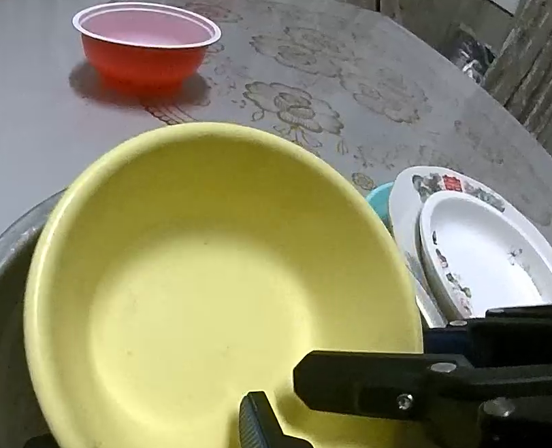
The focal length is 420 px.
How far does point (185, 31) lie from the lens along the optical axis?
1.121 ft

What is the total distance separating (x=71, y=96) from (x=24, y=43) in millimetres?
137

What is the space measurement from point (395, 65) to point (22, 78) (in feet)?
1.767

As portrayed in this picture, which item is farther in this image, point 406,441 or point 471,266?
point 471,266

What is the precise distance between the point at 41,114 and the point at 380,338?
26.0 cm

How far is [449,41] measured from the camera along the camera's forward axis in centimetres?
261.1

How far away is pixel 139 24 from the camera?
0.338 m

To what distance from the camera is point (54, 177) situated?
0.217 metres

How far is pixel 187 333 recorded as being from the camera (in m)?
0.127

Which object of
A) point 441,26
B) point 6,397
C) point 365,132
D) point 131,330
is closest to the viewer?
point 6,397

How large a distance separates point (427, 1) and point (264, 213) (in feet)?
9.471

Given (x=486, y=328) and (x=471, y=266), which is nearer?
(x=486, y=328)

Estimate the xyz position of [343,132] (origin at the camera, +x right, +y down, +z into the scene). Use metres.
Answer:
(0.063, -0.082, 0.368)

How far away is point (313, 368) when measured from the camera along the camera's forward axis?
0.387 ft

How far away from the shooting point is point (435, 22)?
8.220 feet

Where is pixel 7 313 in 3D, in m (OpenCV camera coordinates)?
(-0.081, 0.026, 0.106)

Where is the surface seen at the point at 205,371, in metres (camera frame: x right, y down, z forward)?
(-0.021, 0.046, 0.125)

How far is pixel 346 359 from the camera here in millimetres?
114

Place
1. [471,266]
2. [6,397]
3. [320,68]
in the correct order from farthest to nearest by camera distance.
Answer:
[320,68]
[471,266]
[6,397]

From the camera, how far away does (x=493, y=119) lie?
0.655 metres

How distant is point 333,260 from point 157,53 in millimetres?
204

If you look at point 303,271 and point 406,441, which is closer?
point 406,441

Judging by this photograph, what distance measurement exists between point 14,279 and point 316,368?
98 millimetres
